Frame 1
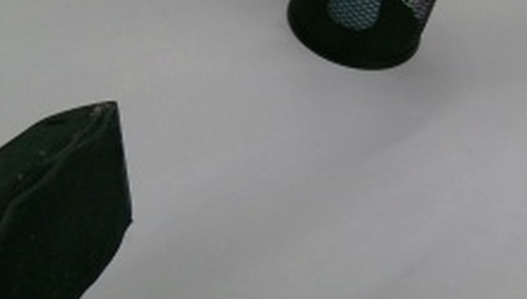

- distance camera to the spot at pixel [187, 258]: 0.202 m.
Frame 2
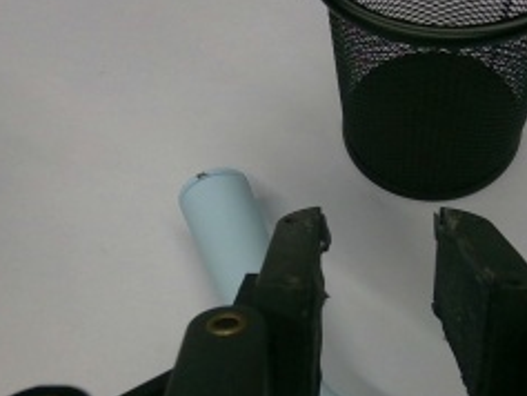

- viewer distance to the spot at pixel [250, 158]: 0.243 m.
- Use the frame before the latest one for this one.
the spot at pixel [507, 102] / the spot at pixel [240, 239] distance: 0.177 m.
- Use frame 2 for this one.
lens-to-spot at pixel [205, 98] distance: 0.267 m.
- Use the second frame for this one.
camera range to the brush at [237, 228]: 0.196 m.
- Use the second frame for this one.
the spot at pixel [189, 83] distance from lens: 0.275 m.
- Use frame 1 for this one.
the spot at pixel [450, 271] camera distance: 0.207 m.
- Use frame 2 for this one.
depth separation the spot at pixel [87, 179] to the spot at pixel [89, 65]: 0.040 m.
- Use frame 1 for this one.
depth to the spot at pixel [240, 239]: 0.209 m.
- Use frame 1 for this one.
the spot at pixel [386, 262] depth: 0.207 m.
